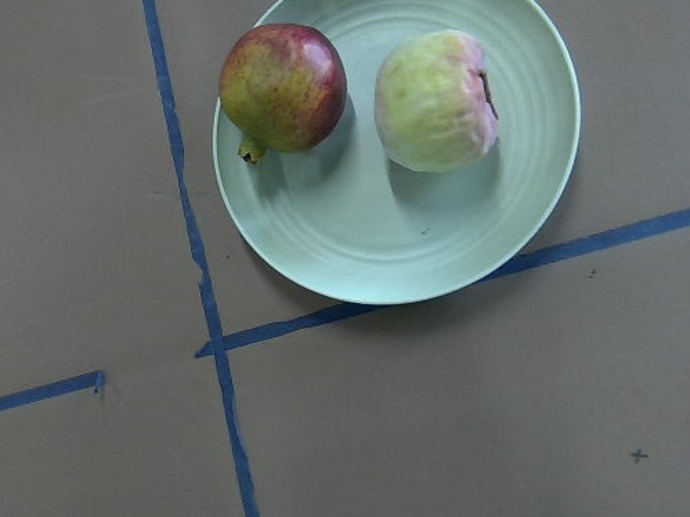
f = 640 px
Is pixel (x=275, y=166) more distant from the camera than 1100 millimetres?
No

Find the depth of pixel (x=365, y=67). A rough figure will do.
433 millimetres

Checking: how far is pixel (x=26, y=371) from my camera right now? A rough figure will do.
462 millimetres

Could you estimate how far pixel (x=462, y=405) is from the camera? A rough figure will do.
401 millimetres

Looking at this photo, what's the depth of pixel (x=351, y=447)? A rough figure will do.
410 millimetres

